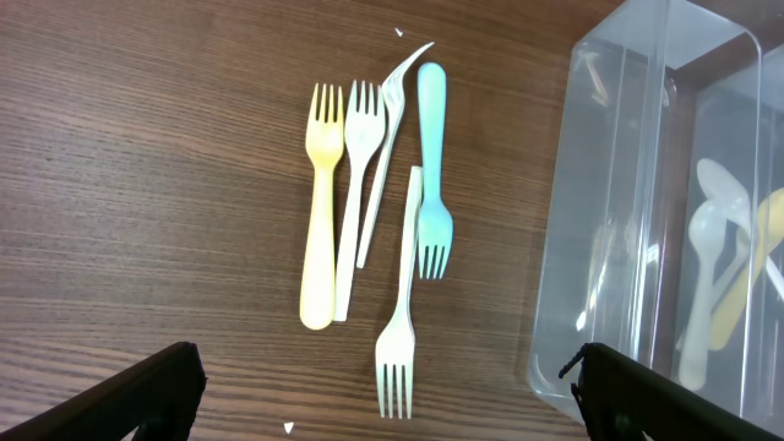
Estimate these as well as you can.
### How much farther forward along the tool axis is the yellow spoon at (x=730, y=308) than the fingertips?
20.8 centimeters forward.

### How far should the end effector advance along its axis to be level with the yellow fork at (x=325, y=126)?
19.9 centimeters from the fingertips.

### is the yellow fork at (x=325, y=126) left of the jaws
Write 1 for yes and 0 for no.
1

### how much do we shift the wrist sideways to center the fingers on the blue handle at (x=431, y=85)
Roughly 2.9 centimeters to the right for the blue handle at (x=431, y=85).

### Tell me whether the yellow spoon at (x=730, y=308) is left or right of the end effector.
My answer: right.

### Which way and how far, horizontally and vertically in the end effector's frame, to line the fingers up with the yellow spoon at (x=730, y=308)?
The alignment correction needed for the yellow spoon at (x=730, y=308) in the gripper frame is 29.9 centimeters to the right and 14.9 centimeters down.

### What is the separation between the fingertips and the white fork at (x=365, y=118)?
approx 20.1 centimeters

